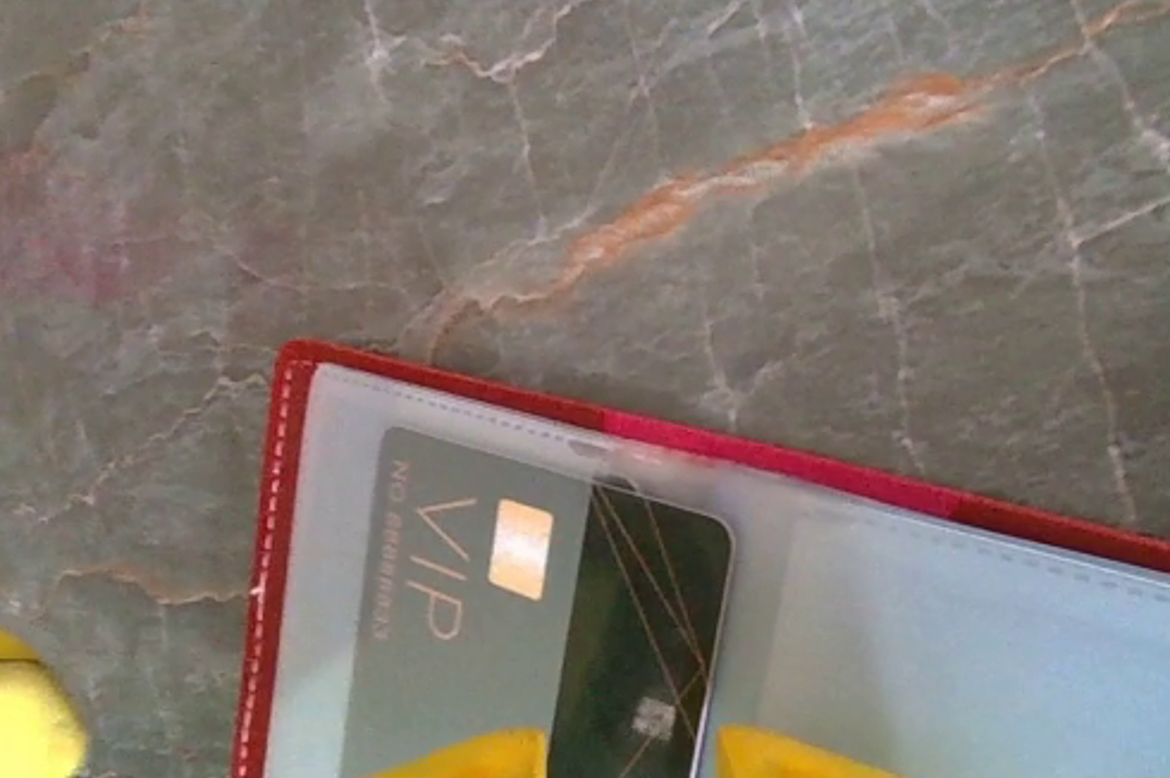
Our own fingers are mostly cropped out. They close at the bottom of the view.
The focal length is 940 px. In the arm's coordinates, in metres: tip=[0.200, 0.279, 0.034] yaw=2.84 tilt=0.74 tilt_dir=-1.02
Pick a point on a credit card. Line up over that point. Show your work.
Credit card: at (538, 597)
Spot straight below the gripper: (706, 733)
Offset right in the picture: about -0.022 m
Offset up in the picture: about 0.014 m
Picture right, in the arm's axes = (cos(yaw), sin(yaw)) = (cos(2.84), sin(2.84)) = (-0.955, 0.297)
Picture up, in the arm's axes = (-sin(yaw), cos(yaw)) = (-0.297, -0.955)
Move = offset right * picture right + offset up * picture up = -0.022 * (-0.955, 0.297) + 0.014 * (-0.297, -0.955) = (0.017, -0.020) m
Target = tip + move = (0.200, 0.279) + (0.017, -0.020) = (0.217, 0.259) m
Distance to move = sqrt(0.017^2 + (-0.020)^2) = 0.026 m
Lined up before the move (within 0.02 m)? 0.026 >= 0.02, so no
